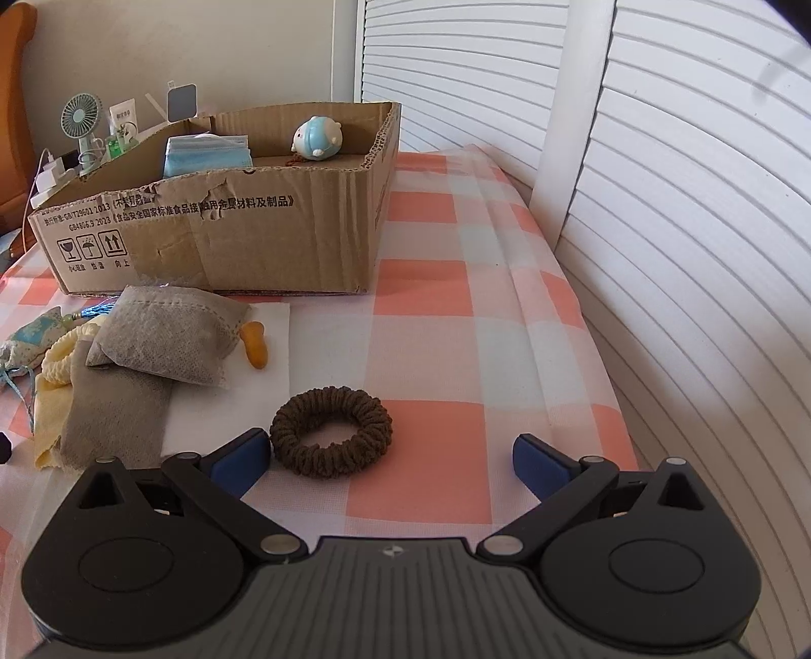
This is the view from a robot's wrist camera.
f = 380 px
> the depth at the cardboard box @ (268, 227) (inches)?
7.0 inches
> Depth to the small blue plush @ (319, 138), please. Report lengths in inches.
12.6 inches
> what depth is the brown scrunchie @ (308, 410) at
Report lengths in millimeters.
152 millimeters
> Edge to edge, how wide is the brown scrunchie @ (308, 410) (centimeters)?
4.8 centimeters
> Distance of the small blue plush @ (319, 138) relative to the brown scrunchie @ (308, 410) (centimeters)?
28.4 centimeters
